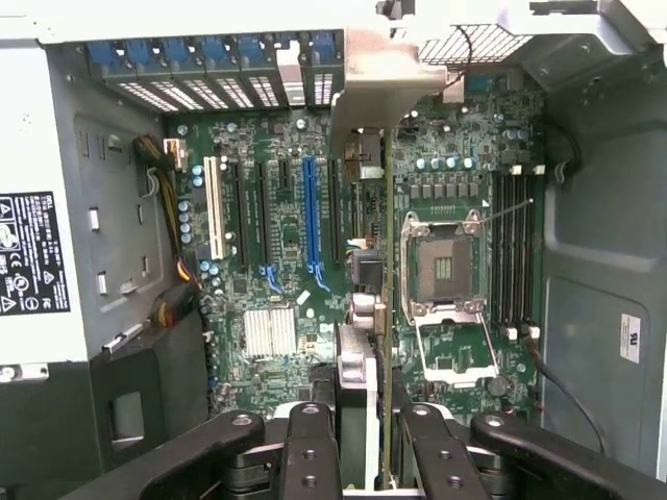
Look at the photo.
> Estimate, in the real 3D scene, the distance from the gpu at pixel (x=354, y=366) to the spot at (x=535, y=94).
331 millimeters
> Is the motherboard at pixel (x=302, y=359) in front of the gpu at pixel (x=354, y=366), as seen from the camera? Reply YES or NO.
NO
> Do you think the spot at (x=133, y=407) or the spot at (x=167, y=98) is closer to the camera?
the spot at (x=133, y=407)
